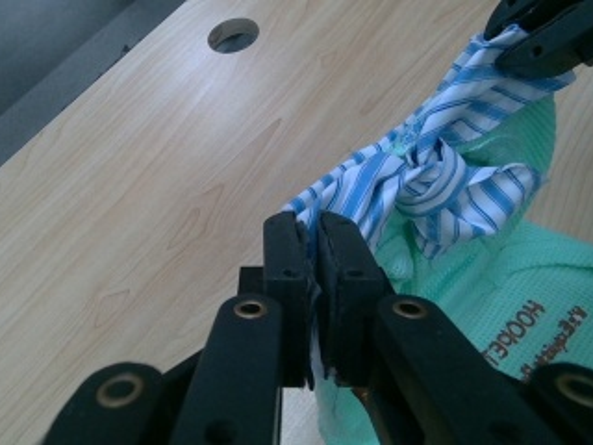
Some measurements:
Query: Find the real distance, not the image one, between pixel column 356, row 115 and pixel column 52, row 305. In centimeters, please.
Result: approx 25.6 cm
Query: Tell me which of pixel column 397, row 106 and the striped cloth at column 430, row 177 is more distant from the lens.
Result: The more distant is pixel column 397, row 106.
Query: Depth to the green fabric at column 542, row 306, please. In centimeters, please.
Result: 22.7 cm, roughly.
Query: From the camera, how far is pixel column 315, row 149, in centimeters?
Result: Approximately 29.8 cm.
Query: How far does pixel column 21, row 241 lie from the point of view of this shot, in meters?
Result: Estimated at 0.288 m.
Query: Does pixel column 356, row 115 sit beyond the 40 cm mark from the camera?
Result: No.
